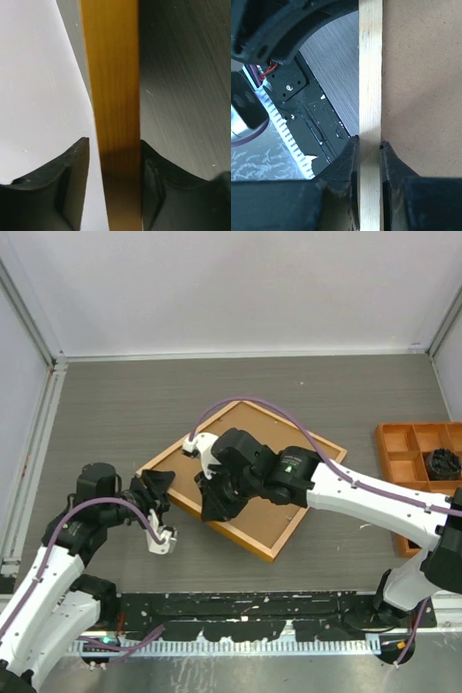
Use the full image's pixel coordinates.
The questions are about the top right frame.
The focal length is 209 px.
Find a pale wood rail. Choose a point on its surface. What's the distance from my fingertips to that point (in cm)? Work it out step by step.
Where the fingertips would meet: at (372, 143), depth ≈ 14.9 cm
Pale wood rail: at (370, 72), depth ≈ 13.1 cm
Forward = object depth - fingertip depth = 13.1 - 14.9 = -1.8 cm
Right of the fingertips ≈ 0.0 cm
Down from the fingertips ≈ -4.7 cm
Straight-line distance = sqrt(forward^2 + right^2 + down^2) = sqrt((-1.8)^2 + 0.0^2 + (-4.7)^2) = 5.0 cm
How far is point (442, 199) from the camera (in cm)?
3.2
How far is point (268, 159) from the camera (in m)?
0.415
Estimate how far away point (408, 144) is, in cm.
17.8
